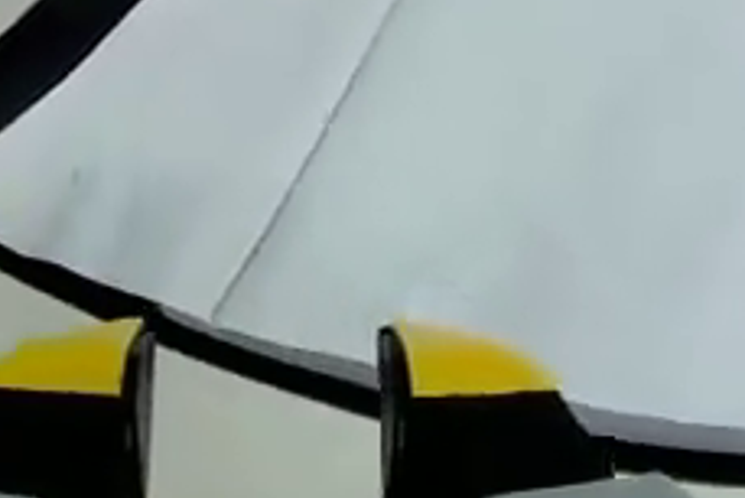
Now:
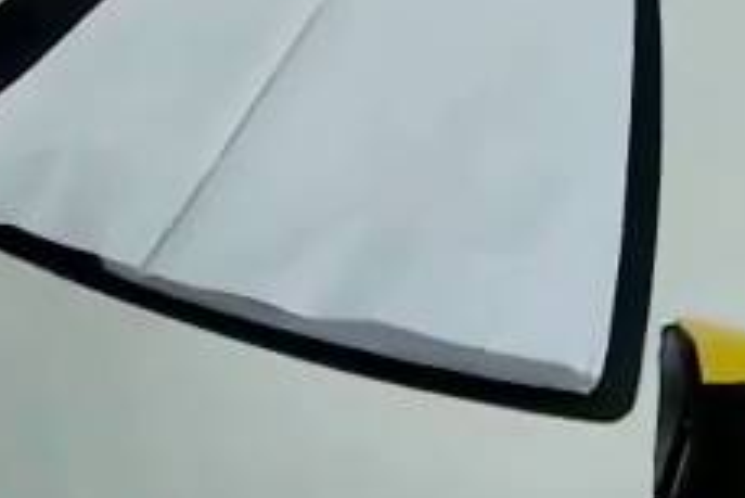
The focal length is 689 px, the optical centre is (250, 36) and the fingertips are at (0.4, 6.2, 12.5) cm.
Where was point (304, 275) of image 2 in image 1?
[423, 319]
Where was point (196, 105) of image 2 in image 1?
[269, 106]
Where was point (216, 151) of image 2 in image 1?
[297, 162]
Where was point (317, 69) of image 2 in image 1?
[412, 56]
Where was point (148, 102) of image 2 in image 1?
[210, 105]
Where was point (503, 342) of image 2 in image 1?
[678, 405]
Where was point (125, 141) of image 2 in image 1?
[186, 156]
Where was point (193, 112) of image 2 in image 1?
[266, 115]
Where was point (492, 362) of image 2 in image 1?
[665, 430]
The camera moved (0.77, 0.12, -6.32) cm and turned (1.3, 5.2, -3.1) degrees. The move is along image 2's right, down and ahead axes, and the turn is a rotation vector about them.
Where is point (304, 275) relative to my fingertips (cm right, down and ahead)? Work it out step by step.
Same point in image 1: (423, 319)
Lens distortion: too large to triangulate
Depth by eye ~ 25.4 cm
Right of the camera ~ 2.1 cm
Down from the camera ~ 9.2 cm
From the fingertips = (right, down, depth) - fingertips = (2.1, 9.2, 25.4) - (0.4, 6.2, 12.5) = (1.7, 3.0, 12.9) cm
If I closed now, would that point be between the fingertips? no
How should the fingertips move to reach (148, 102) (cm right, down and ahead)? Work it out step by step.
Same point in image 1: (210, 105)
Lens distortion: small
Without the rotation = (210, 105) rotated by (-1.3, -5.2, 3.1) degrees = (142, 118)
Shift in y = 118 - 102 = 16 px
Pixels from centre = 118 - 36 = 82 px
Depth = (focal length * move down - pixels from centre * move ahead) / shift = (689 * 0.12 - 82 * (-6.32)) / 16 = (82.68 - (-518.24)) / 16 = 600.92 / 16 = 37.6 cm
Right of the camera = (x - centre x) * depth / focal length = (148 - 250) * 37.6 / 689 = -5.6 cm
Down from the camera = (y - centre y) * depth / focal length = (102 - 36) * 37.6 / 689 = 3.6 cm
From the fingertips = (right, down, depth) - fingertips = (-5.6, 3.6, 37.6) - (0.4, 6.2, 12.5) = (-6.0, -2.6, 25.1) cm
If I closed now, would that point be between the fingertips? no
